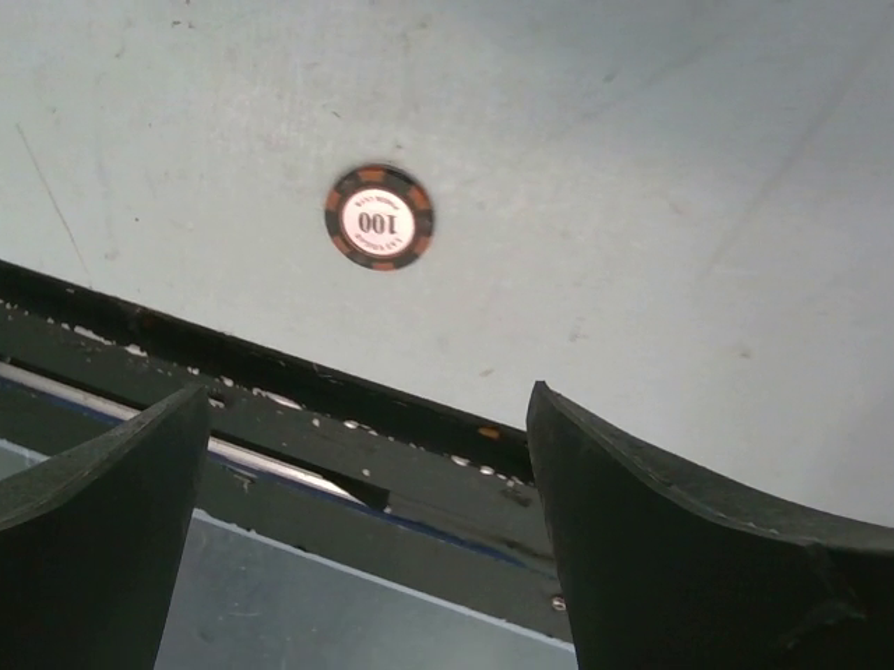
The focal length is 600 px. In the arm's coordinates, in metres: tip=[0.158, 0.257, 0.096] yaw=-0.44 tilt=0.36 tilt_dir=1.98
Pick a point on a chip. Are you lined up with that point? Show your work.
Chip: pixel (377, 201)
Going straight down, the gripper lands at: (433, 240)
Gap right in the image ~ -0.020 m
Gap up in the image ~ 0.013 m
Image right, in the arm's axes = (cos(yaw), sin(yaw)) = (cos(-0.44), sin(-0.44)) = (0.905, -0.426)
Image up, in the arm's axes = (-sin(yaw), cos(yaw)) = (0.426, 0.905)
Move = gap right * image right + gap up * image up = -0.020 * (0.905, -0.426) + 0.013 * (0.426, 0.905) = (-0.013, 0.020) m
Target = tip + move = (0.158, 0.257) + (-0.013, 0.020) = (0.145, 0.277) m
Length of the move = sqrt((-0.013)**2 + 0.020**2) = 0.024 m
Lined up (within 0.02 m)? 0.024 >= 0.02, so no
